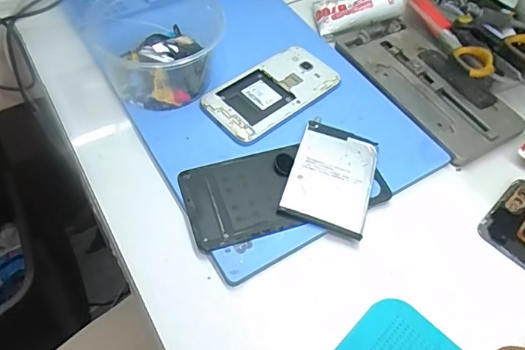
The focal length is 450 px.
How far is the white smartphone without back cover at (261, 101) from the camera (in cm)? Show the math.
Edges: (219, 125), (318, 58)
Physical size ~ 11.3 cm
Apparent size = sqrt((318 - 219)**2 + (125 - 58)**2) = 120 px
Depth = focal length * physical size / apparent size = 450 * 11.3 / 120 = 42.4 cm
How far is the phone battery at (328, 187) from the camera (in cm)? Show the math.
Edges: (351, 133), (318, 225)
Physical size ~ 7.9 cm
Apparent size = sqrt((351 - 318)**2 + (225 - 133)**2) = 98 px
Depth = focal length * physical size / apparent size = 450 * 7.9 / 98 = 36.3 cm
